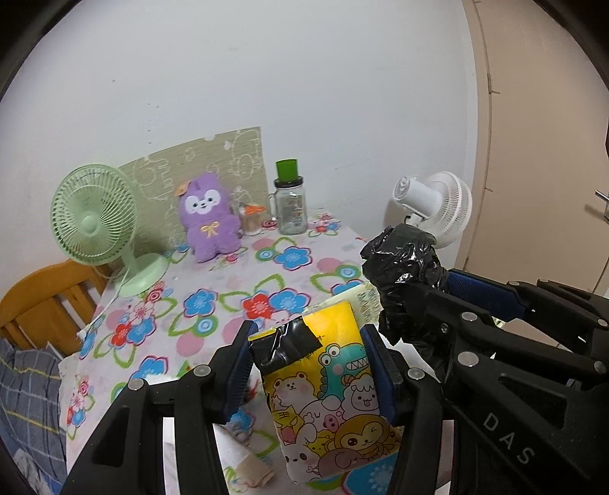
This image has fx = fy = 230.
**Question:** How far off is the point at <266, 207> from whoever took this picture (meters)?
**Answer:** 0.675 meters.

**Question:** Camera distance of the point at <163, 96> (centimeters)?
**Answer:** 39.1 centimeters.

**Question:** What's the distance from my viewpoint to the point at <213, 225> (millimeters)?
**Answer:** 510 millimeters.

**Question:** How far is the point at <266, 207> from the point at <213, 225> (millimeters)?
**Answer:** 207 millimeters.

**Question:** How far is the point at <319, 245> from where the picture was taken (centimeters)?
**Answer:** 54.0 centimeters.

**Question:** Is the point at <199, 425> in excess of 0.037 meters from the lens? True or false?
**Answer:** True.

